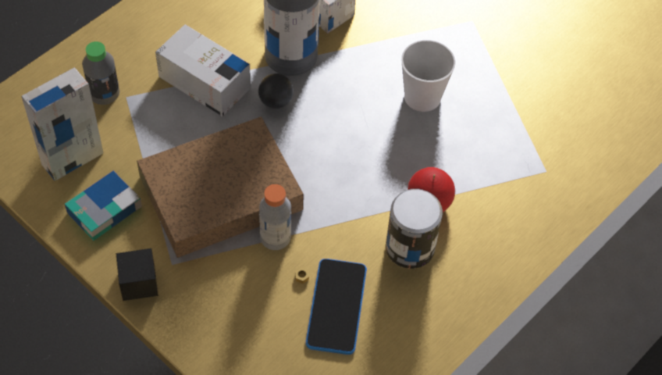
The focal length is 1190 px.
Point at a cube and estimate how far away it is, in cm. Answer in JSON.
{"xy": [137, 274], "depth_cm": 168.4}
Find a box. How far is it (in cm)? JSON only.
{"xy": [216, 184], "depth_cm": 178.0}
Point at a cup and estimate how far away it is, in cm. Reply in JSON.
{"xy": [426, 67], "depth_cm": 192.9}
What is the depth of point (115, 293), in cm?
172.5
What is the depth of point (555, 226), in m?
1.81
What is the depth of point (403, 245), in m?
1.71
